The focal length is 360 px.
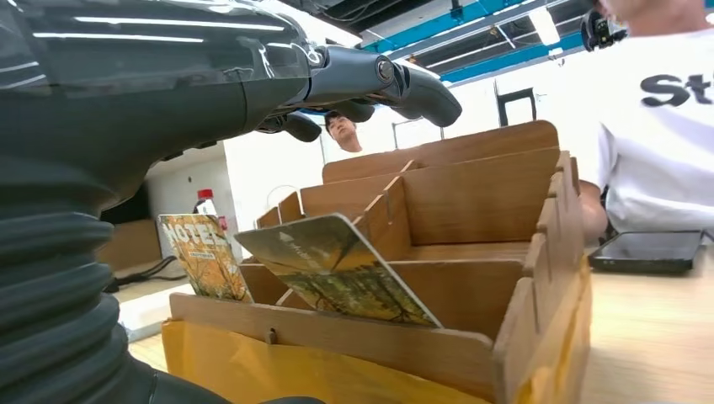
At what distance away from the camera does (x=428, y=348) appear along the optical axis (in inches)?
4.16

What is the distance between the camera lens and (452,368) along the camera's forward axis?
101 millimetres

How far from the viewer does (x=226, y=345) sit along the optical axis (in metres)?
0.173

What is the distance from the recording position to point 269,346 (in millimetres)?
152

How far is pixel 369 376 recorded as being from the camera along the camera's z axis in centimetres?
12.0

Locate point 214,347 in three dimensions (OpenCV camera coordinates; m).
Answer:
(-0.072, 0.071, 0.180)

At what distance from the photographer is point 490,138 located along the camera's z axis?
0.232 meters

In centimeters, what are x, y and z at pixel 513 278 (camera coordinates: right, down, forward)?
(5.3, 2.5, 12.4)

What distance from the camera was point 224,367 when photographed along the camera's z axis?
6.86 inches

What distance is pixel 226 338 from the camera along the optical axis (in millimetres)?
173

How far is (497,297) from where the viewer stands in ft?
0.421
